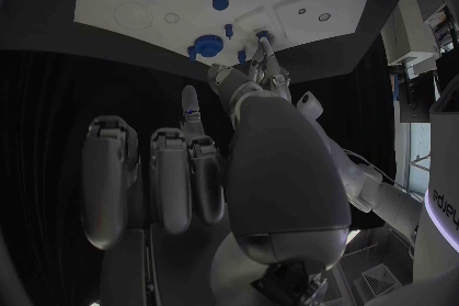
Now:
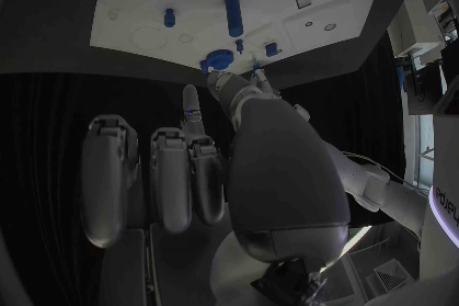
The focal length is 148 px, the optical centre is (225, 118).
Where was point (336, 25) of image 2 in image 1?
[331, 16]
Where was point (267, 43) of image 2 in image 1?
[258, 30]
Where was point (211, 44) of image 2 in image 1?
[199, 27]
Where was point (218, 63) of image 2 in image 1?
[206, 49]
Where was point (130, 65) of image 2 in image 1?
[116, 46]
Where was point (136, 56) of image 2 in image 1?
[121, 36]
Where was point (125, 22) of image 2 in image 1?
out of view
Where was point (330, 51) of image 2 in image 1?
[324, 47]
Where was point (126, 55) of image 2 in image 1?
[111, 34]
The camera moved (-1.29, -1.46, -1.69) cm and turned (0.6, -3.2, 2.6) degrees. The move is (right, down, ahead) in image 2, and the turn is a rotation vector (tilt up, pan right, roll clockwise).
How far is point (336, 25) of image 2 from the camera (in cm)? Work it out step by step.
Same point in image 1: (331, 16)
Lens distortion: too large to triangulate
Depth by eye ≈ 21.0 cm
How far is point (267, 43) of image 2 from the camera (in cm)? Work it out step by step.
Same point in image 1: (258, 30)
Lens distortion: too large to triangulate
Depth by eye ≈ 27.7 cm
